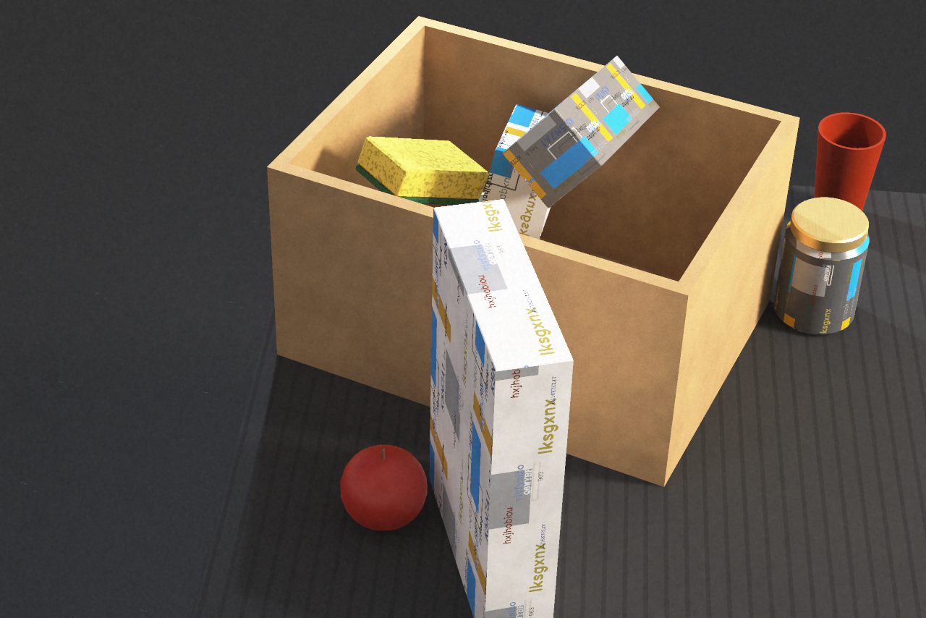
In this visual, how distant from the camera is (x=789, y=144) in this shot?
1.725m

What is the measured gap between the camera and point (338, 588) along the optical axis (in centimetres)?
155.6

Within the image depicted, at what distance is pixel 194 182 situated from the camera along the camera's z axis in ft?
10.141

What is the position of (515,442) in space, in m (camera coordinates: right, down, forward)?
(0.039, 0.099, 1.368)

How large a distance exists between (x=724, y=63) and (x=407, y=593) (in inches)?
81.28

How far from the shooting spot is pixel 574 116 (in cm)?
163.1

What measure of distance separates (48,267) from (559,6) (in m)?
1.190

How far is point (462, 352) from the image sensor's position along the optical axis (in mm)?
1431

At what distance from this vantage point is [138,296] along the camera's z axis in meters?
2.853

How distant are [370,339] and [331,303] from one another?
0.161 ft

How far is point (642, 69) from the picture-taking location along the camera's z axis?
3.400 metres

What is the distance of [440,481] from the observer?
1.607 metres

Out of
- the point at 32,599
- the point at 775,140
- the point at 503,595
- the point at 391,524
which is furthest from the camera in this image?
the point at 32,599

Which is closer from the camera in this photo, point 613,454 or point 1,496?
point 613,454

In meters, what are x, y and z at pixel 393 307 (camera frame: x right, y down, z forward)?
(-0.063, -0.002, 1.681)

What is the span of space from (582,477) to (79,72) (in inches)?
76.98

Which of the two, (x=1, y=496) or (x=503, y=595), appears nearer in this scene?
(x=503, y=595)
